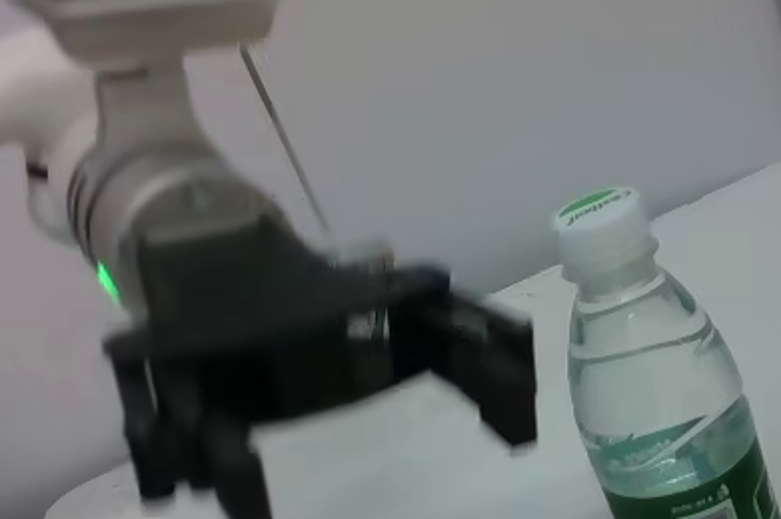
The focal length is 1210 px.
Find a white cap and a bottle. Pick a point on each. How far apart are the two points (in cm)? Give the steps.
White cap: at (602, 230), depth ≈ 37.9 cm
Bottle: at (654, 380), depth ≈ 39.9 cm
Offset across the image ≈ 5.0 cm
Depth offset = 39.9 - 37.9 = 2.0 cm
Distance = sqrt(offset across the image^2 + depth offset^2) = sqrt(5.0^2 + 2.0^2) = 5.4 cm
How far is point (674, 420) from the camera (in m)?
0.402
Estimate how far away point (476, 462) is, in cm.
65.7
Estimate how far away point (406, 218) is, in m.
0.846
